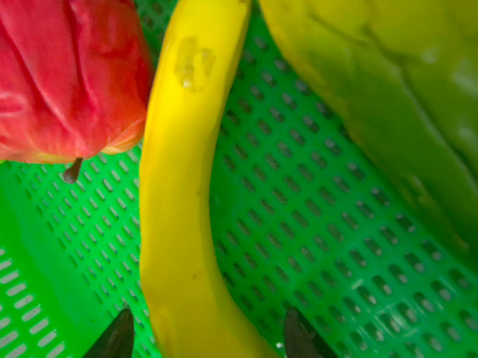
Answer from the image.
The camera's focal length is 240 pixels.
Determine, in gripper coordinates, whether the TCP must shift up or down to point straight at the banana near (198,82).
Up
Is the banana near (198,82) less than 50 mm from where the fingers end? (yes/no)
No
